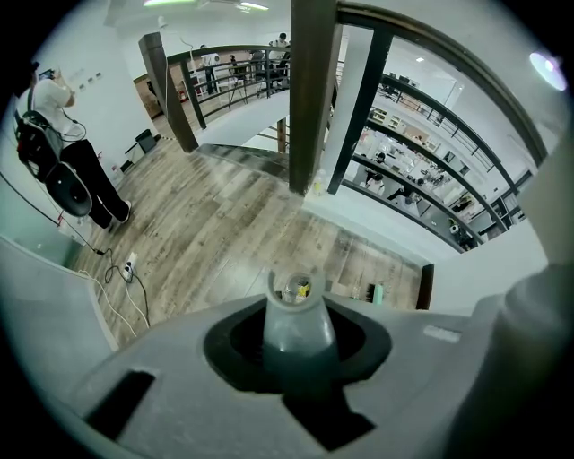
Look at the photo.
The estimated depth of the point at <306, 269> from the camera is 0.75 m.
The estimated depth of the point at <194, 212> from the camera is 0.90 m.
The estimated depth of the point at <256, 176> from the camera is 1.07 m.
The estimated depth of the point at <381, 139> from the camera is 4.91 m.
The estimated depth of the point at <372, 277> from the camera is 0.73 m.
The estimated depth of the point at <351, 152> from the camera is 0.58 m.
